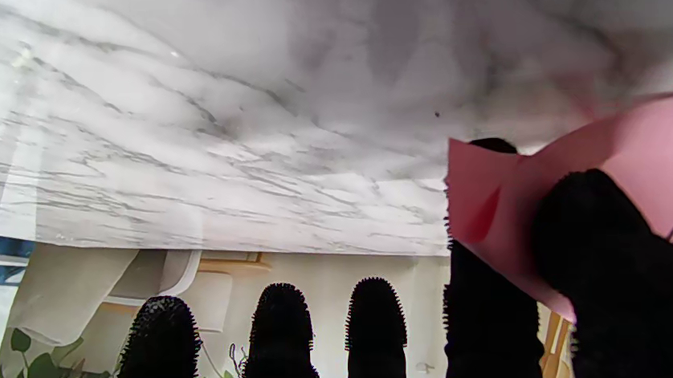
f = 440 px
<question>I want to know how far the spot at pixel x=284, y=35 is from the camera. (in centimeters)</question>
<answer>around 8.8cm</answer>
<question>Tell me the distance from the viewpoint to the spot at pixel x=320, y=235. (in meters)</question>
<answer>around 0.352m</answer>
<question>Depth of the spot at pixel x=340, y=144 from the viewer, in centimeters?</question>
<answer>around 14.4cm</answer>
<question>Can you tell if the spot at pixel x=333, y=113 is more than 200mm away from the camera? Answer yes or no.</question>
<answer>no</answer>
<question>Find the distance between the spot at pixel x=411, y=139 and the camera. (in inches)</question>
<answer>around 5.2in</answer>
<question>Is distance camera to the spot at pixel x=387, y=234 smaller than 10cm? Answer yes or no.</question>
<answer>no</answer>
